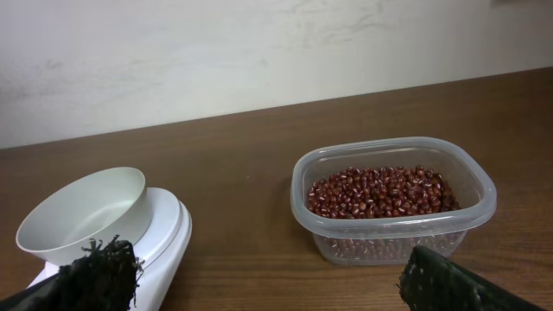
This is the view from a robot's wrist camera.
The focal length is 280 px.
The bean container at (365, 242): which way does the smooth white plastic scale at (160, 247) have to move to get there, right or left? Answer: right
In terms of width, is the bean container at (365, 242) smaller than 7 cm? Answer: No.
